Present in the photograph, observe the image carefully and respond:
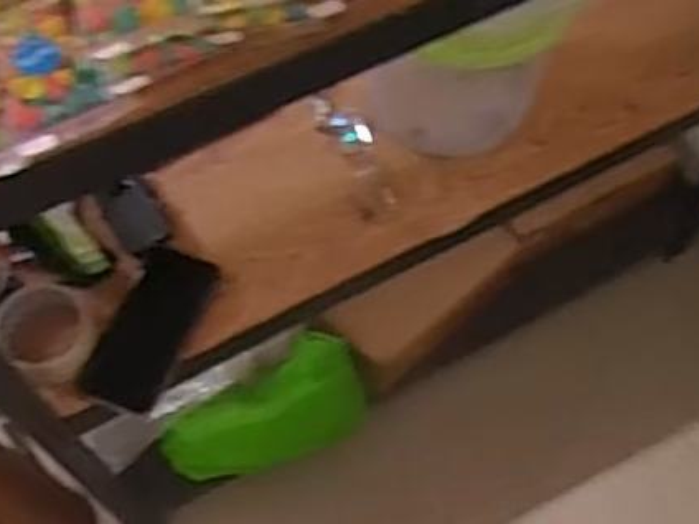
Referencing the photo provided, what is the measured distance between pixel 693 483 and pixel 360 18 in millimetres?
360

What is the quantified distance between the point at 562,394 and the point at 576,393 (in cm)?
1.9

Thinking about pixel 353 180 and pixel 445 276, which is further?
pixel 445 276

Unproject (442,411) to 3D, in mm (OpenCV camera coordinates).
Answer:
(134, 215, 1428)

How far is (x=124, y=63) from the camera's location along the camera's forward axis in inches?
23.92

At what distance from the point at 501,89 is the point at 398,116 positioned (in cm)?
10.8

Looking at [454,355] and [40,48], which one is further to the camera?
[454,355]

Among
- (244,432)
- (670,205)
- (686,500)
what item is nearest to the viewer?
(686,500)

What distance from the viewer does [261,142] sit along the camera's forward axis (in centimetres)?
102.7

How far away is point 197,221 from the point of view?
3.192ft

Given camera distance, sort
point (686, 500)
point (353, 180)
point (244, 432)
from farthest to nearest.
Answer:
point (244, 432) → point (353, 180) → point (686, 500)

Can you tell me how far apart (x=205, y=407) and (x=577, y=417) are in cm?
56.2

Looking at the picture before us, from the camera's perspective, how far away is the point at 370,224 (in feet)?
3.15

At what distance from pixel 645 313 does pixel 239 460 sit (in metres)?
0.61

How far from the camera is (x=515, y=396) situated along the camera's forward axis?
4.700 feet

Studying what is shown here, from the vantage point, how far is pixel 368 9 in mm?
643

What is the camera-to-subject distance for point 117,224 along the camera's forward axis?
3.152 feet

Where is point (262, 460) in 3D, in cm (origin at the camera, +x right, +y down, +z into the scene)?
(-10.5, 24.2, 121.7)

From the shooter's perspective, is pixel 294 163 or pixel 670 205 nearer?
pixel 294 163

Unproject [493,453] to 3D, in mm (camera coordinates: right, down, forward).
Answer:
(209, 278, 1432)

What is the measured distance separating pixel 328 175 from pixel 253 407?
1.089ft

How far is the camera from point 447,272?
1190mm

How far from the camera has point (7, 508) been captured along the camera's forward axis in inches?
48.02
